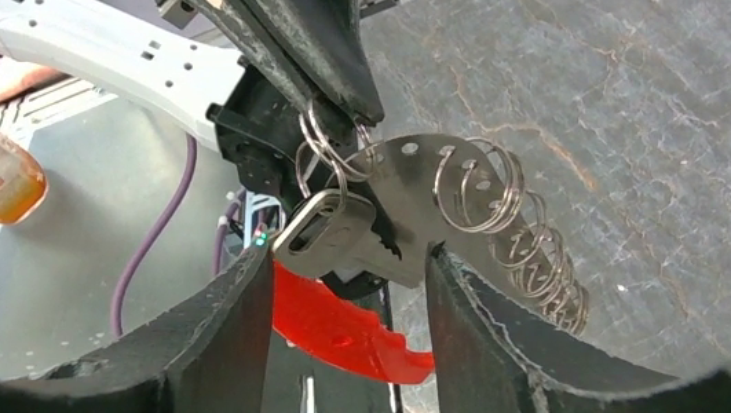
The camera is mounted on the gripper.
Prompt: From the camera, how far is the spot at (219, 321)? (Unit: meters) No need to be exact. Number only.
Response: 0.09

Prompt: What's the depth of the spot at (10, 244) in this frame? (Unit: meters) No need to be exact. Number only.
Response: 0.67

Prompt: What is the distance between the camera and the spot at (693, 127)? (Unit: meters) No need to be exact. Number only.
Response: 0.44

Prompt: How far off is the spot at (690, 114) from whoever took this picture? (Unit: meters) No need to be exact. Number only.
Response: 0.44

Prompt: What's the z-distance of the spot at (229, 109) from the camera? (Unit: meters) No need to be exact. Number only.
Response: 0.40

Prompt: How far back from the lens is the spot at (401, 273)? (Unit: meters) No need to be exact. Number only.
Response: 0.17

